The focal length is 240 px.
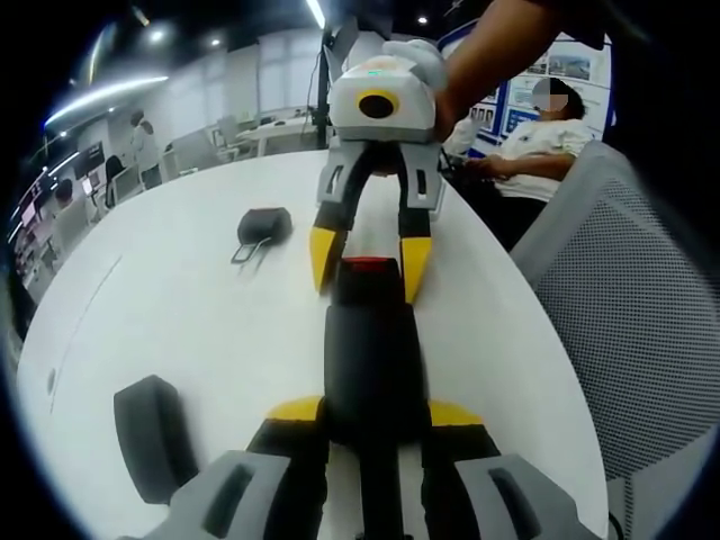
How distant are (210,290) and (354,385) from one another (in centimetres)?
16.8

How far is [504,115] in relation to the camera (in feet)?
5.596

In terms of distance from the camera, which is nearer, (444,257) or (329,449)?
(329,449)

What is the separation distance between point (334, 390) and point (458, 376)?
0.085 metres

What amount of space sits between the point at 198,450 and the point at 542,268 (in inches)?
13.17

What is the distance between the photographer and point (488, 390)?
13.2 cm

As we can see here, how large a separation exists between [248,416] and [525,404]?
7.05 inches

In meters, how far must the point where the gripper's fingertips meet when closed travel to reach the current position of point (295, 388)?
0.051

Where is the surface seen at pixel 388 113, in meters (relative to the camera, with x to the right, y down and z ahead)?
(0.014, -0.126, 0.138)

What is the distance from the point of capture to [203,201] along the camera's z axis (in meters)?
0.336

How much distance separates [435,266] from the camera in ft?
0.717

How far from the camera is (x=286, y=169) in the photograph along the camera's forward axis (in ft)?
1.426

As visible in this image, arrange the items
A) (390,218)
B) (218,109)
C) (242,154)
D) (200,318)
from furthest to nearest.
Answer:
(218,109) > (242,154) > (390,218) > (200,318)

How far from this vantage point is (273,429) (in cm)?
7.6

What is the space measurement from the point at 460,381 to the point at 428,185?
14.2cm

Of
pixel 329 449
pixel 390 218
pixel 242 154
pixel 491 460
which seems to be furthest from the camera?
pixel 242 154

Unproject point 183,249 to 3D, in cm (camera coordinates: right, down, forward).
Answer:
(-23.4, -4.9, 23.2)

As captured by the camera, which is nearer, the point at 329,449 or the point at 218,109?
the point at 329,449

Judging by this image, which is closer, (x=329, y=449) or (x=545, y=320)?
(x=329, y=449)

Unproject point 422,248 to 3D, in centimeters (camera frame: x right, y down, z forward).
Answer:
(3.7, -2.8, 16.0)

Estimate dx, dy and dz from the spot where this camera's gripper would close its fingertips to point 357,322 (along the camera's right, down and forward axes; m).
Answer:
(-0.010, -0.041, 0.006)

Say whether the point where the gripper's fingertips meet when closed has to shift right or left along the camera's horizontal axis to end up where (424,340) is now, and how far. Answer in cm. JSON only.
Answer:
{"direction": "right", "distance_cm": 3.5}

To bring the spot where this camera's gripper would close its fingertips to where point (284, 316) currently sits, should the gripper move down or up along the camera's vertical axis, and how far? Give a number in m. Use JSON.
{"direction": "up", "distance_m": 0.037}

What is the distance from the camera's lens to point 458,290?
195mm

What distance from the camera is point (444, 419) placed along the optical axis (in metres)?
0.084

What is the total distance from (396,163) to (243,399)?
22.4cm

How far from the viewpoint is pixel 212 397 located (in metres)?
0.118
